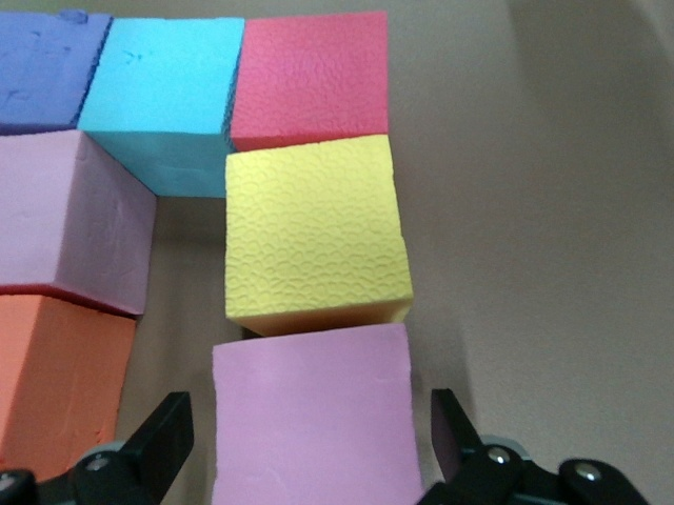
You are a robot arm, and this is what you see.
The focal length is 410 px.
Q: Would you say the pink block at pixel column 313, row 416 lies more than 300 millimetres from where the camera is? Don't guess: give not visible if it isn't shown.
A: nope
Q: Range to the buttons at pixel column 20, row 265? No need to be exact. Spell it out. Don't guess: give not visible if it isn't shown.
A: not visible
